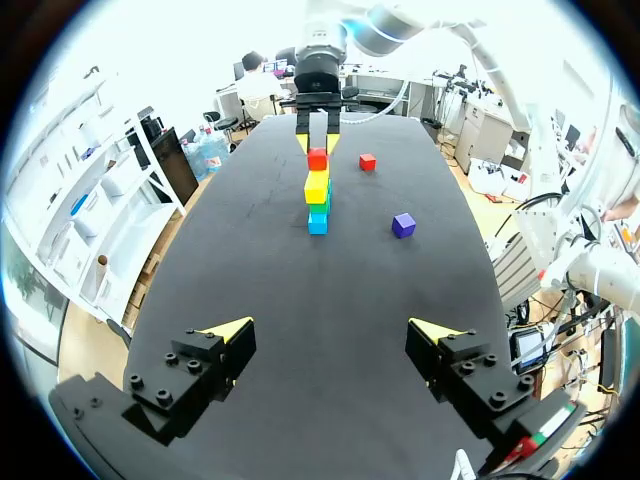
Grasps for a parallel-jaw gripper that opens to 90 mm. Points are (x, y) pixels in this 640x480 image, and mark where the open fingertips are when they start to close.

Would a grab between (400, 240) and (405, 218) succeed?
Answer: Yes

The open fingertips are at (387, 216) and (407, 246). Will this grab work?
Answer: Yes

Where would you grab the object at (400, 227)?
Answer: [[391, 214], [411, 245]]

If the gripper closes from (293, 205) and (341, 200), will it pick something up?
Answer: Yes

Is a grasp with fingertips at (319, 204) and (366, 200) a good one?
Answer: No

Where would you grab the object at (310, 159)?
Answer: [[303, 171], [333, 170]]

